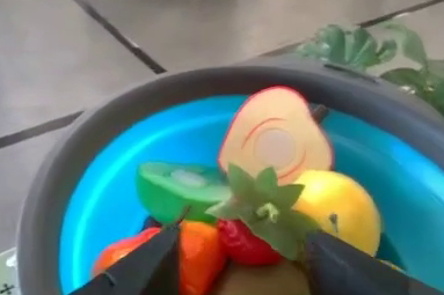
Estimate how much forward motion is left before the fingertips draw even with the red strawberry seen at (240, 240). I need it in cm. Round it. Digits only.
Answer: 3
